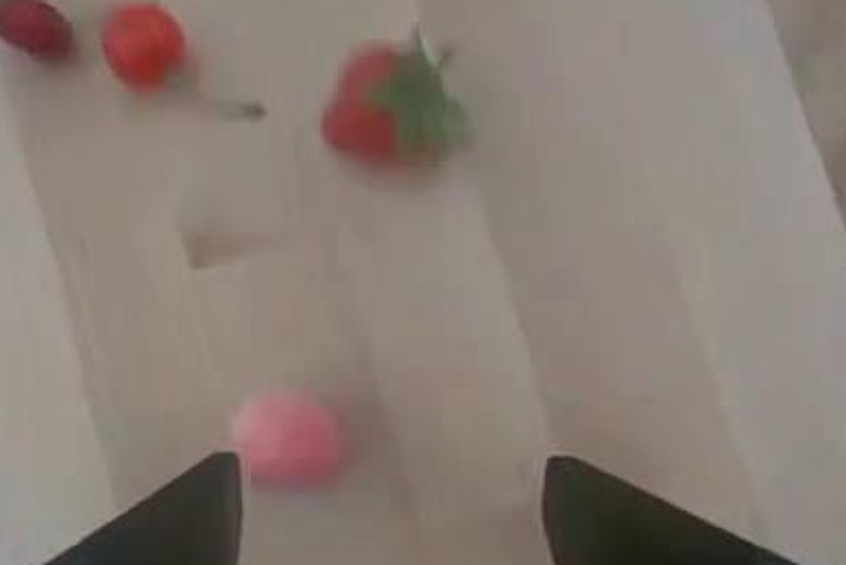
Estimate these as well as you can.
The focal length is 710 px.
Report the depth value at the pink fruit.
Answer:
Somewhere near 19.5cm.
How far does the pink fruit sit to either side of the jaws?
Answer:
Roughly 2.3cm to the left for the pink fruit.
